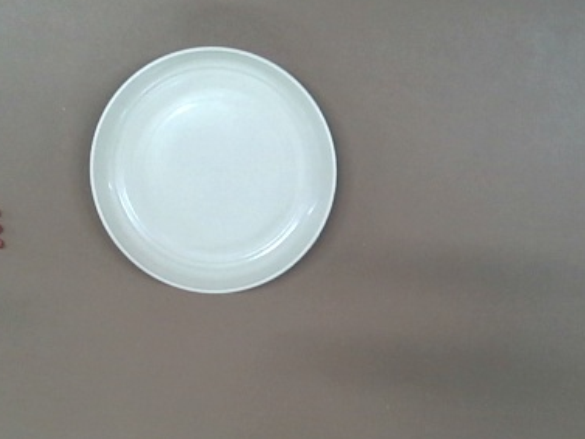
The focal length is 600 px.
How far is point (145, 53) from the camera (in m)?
0.484
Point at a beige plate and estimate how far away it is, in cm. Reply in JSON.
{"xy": [211, 169], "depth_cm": 50.4}
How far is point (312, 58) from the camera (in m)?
0.486
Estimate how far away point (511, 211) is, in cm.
51.7
